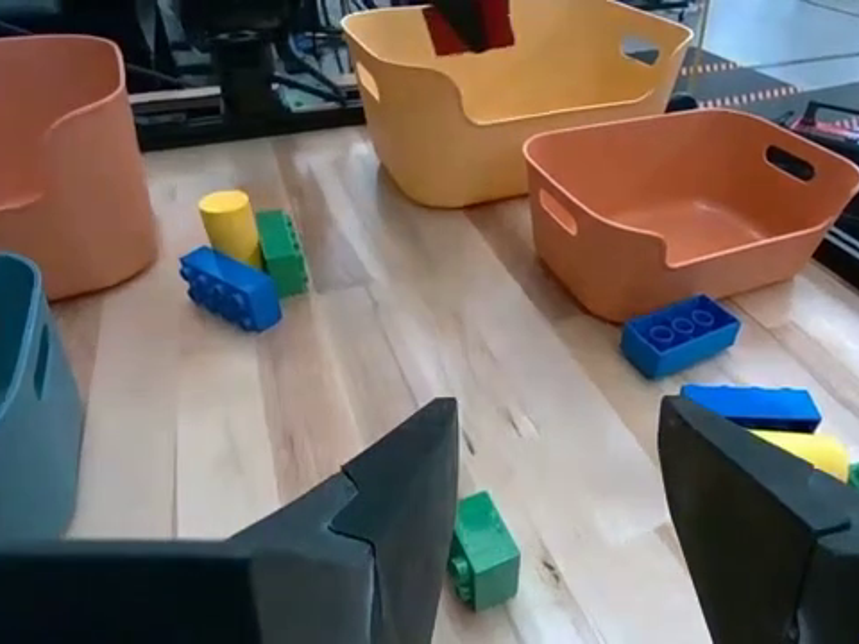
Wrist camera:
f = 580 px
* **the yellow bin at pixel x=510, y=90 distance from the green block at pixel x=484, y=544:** 51 cm
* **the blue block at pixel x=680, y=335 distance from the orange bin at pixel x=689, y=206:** 19 cm
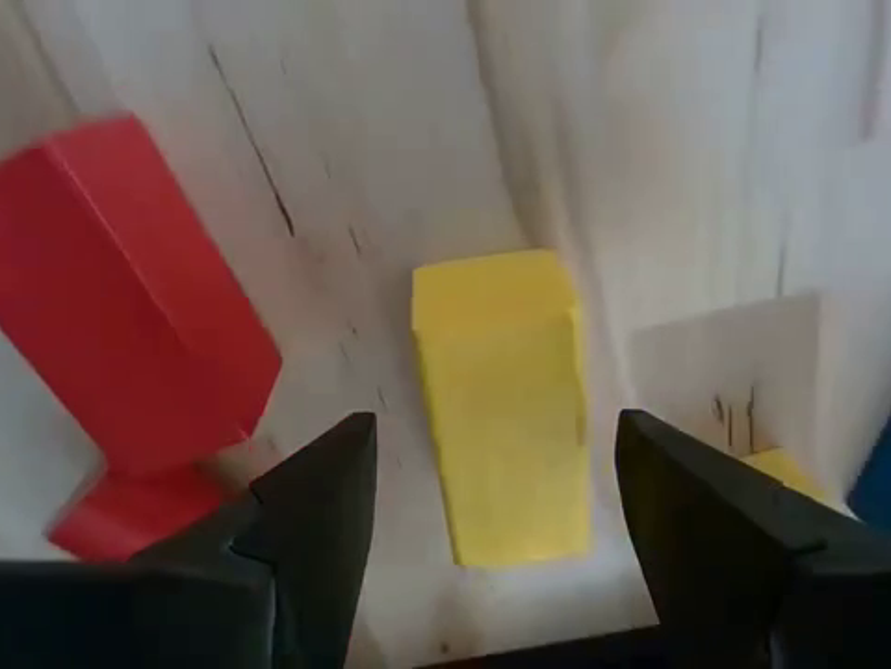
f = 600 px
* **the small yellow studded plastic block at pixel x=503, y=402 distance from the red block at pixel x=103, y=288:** 7 cm
